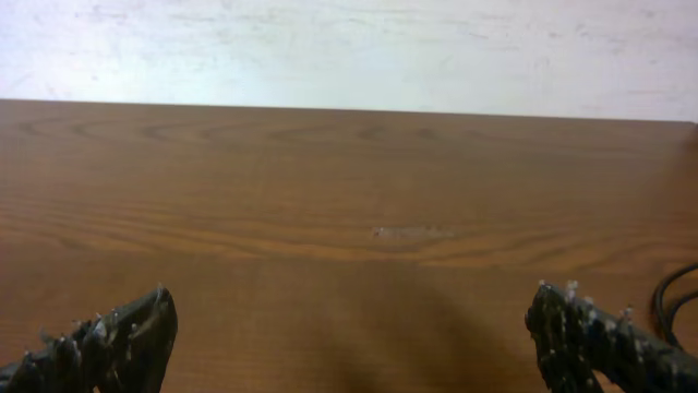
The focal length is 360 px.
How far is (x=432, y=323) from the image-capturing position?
27.8 cm

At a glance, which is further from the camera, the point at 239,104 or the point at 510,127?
the point at 239,104

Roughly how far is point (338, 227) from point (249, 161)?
0.579 ft

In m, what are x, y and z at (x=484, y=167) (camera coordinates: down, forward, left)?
(-0.036, 0.466, -0.183)

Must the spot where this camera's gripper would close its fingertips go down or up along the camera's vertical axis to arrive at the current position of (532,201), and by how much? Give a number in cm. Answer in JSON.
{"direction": "up", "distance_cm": 2.7}

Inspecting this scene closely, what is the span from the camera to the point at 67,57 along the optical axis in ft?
1.91

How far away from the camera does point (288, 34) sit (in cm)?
54.3

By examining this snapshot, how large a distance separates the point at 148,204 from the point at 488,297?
36.1 cm

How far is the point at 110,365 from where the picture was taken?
7.0 cm

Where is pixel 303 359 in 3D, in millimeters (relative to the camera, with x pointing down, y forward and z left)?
(118, 253, 30)

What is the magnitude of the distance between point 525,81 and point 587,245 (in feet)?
1.05

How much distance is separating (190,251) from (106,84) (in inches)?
17.68

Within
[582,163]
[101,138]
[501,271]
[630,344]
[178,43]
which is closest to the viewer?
[630,344]

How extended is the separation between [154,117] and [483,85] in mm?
539

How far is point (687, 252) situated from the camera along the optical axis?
0.34 m

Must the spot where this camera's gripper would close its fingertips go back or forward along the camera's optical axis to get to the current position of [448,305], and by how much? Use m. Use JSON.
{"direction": "forward", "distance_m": 0.197}

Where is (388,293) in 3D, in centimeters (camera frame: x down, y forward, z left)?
(8.3, 30.1, -3.7)

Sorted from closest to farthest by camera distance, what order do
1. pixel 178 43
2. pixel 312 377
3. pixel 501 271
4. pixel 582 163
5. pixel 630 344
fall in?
pixel 630 344 < pixel 312 377 < pixel 501 271 < pixel 582 163 < pixel 178 43

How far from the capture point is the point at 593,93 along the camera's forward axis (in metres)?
0.57

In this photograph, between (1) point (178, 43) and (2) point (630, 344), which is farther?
(1) point (178, 43)

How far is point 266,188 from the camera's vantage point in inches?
16.60

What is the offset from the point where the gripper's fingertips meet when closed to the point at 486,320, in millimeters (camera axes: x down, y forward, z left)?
(65, 186, -113)

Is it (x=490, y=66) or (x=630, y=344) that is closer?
(x=630, y=344)

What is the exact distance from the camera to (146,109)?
598mm

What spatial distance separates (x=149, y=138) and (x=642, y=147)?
0.73 meters

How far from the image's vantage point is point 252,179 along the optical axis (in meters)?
0.44

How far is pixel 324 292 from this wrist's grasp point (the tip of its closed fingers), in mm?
212
